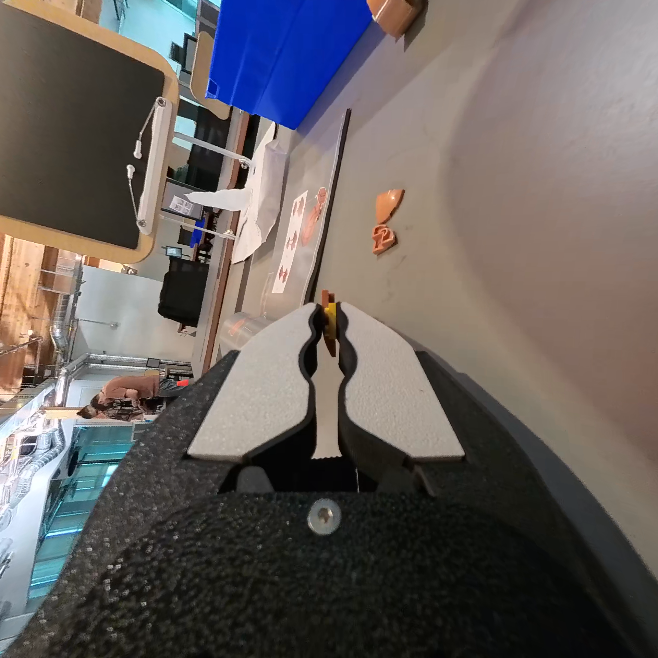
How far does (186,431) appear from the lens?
0.068 metres

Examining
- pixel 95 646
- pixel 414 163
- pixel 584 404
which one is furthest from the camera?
pixel 414 163

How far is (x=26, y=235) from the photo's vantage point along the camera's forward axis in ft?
1.460

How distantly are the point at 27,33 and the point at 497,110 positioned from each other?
67.0 centimetres

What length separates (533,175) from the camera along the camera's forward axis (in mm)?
95

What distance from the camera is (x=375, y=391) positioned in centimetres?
7.9

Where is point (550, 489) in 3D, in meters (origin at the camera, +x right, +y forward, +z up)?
(0.062, 0.078, -0.045)

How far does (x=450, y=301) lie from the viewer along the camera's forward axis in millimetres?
115

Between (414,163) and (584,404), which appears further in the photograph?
(414,163)

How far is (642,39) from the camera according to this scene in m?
0.076

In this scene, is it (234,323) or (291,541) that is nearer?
(291,541)

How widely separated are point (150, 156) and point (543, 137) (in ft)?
1.812

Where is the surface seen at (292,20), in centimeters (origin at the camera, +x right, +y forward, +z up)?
(-3.0, 22.5, 25.2)

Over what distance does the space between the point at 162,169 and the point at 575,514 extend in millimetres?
615

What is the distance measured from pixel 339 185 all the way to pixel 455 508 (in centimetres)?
22.5

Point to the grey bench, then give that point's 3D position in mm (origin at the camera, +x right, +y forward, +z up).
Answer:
(498, 249), at (62, 101, 29)

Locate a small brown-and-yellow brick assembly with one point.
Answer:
(330, 322)

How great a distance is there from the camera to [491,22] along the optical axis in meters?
0.120

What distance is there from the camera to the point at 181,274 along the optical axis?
2.511 metres
